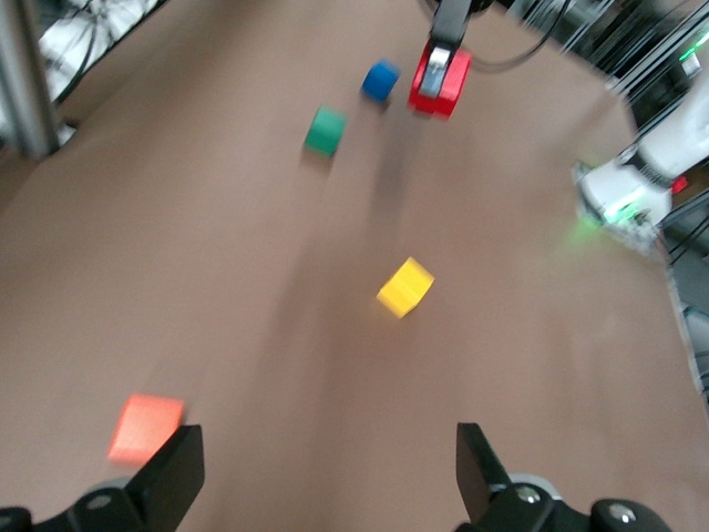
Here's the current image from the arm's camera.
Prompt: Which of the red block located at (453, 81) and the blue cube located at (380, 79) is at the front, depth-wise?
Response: the red block

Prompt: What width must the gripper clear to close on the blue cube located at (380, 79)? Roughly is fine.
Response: roughly 5 centimeters

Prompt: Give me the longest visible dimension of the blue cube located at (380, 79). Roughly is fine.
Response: roughly 8 centimeters

